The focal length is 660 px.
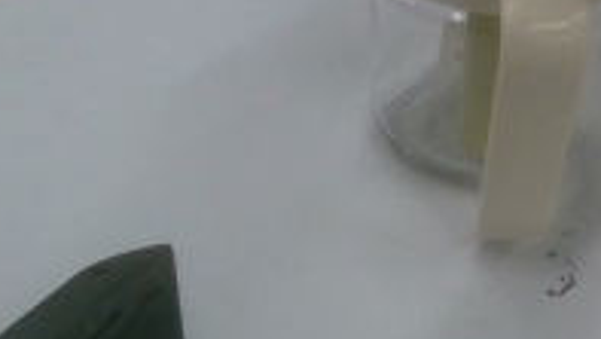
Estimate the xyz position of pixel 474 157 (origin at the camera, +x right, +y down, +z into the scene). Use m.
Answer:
(0.059, -0.004, 0.219)

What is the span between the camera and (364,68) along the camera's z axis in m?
0.297

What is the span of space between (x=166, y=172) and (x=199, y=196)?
0.019 m

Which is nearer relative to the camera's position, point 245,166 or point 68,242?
point 68,242

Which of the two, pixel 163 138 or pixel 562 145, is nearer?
pixel 562 145

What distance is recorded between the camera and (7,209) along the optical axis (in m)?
0.246

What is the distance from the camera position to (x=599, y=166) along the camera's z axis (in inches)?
9.43

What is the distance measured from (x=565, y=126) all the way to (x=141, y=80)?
0.191 metres

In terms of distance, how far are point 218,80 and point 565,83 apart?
170mm

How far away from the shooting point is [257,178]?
0.248 m

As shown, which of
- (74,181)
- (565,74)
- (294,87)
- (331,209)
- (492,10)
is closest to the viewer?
(565,74)

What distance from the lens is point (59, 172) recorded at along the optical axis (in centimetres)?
25.9

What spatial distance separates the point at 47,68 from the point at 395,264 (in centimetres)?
18.6

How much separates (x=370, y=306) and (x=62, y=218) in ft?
0.367

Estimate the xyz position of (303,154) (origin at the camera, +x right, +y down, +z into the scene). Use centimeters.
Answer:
(0.2, -0.5, 25.6)

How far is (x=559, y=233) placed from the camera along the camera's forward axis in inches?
8.49

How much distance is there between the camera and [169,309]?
8.6 cm

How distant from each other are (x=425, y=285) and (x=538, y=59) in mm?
81

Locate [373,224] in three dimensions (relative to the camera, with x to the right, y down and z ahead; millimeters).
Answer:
(26, 19, 226)

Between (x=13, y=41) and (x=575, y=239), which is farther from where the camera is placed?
(x=13, y=41)

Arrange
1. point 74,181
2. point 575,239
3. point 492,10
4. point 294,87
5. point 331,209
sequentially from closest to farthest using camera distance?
point 492,10
point 575,239
point 331,209
point 74,181
point 294,87

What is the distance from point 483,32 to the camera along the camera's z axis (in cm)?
19.0

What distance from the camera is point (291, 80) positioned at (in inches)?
11.58
